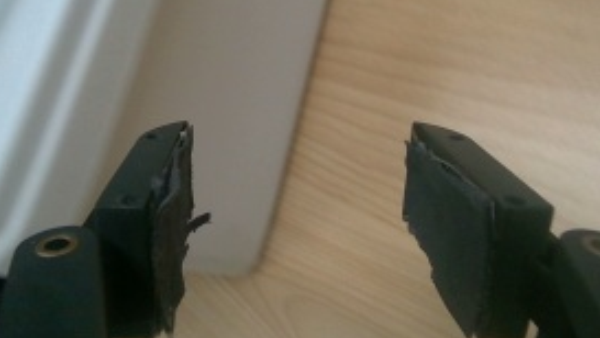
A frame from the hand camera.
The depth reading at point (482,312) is 79 mm.
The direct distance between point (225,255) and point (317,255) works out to 45 mm.
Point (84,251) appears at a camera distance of 66 mm.
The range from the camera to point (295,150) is 262 mm.
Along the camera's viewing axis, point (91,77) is 153 mm out.
